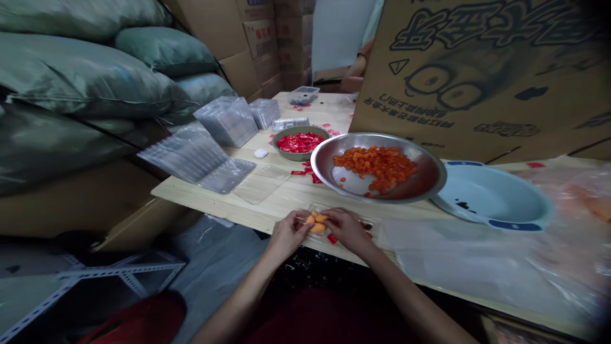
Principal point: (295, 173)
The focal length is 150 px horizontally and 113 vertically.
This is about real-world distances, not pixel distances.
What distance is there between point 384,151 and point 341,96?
0.732m

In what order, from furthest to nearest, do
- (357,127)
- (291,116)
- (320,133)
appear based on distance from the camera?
(291,116) → (320,133) → (357,127)

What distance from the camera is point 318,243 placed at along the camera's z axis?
39.4 cm

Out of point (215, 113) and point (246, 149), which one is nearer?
point (215, 113)

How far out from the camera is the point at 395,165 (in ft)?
1.705

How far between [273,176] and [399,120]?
1.624ft

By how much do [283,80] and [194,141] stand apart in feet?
5.457

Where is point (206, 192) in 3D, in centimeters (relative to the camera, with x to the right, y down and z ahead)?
(-32.2, 9.3, 54.7)

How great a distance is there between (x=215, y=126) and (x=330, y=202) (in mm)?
590

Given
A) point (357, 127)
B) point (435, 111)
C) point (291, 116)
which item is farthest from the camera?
point (291, 116)

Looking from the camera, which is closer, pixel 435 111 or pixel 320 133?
pixel 435 111

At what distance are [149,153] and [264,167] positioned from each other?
1.234 feet

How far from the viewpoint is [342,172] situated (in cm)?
55.6

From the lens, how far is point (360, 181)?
524mm

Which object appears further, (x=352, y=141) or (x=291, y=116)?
(x=291, y=116)

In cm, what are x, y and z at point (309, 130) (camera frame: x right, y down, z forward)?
(6.7, -25.3, 67.5)

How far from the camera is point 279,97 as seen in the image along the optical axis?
3.582 feet

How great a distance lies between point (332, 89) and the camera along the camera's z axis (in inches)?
65.74

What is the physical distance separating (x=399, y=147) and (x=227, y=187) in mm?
638

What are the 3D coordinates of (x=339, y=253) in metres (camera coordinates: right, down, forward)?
(0.111, 0.264, 0.374)

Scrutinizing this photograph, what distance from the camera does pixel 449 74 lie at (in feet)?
1.116

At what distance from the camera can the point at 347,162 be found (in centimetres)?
56.8

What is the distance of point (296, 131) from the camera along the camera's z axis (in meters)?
0.689
